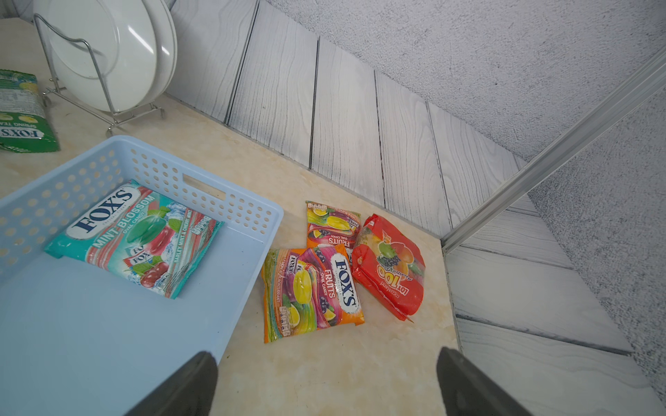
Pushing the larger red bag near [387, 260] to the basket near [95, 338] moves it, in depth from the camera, closer
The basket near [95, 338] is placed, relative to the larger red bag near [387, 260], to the left in this shot.
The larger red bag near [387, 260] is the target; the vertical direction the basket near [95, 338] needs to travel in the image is up.
